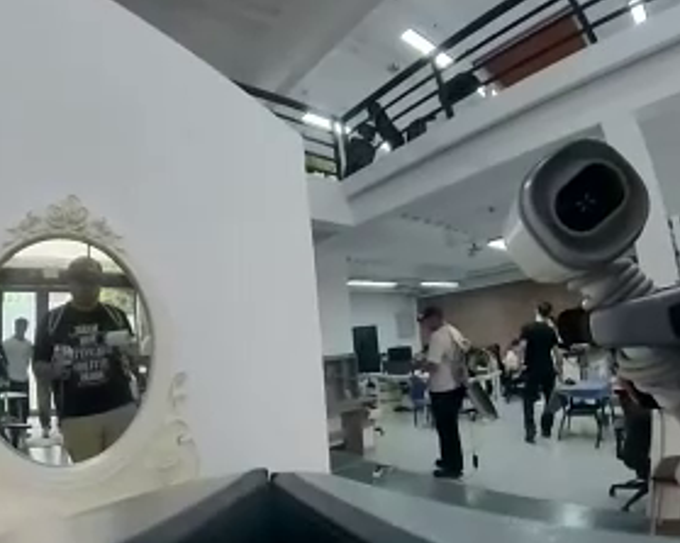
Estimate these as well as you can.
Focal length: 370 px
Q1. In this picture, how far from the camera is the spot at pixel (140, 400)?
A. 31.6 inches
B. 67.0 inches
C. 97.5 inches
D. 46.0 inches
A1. A

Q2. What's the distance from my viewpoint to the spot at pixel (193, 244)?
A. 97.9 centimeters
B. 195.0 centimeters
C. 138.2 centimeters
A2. A

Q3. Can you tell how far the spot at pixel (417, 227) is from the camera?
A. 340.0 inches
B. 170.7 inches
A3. B

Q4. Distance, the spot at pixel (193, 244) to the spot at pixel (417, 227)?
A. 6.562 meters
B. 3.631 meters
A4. B

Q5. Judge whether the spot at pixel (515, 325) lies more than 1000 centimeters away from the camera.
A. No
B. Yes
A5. A

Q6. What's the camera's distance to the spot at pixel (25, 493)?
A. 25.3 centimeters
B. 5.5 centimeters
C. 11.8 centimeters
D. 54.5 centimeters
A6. D

